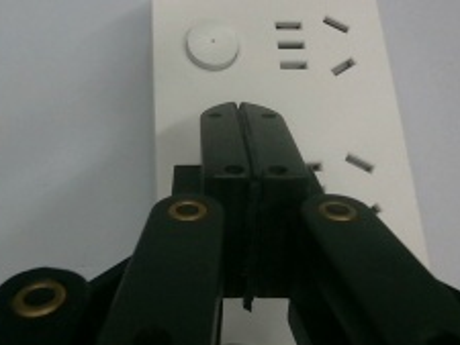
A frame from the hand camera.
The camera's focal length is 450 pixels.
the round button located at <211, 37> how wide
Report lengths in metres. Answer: Something like 0.015m.
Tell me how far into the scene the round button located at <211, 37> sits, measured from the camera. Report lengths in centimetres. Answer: 13.0cm or so.
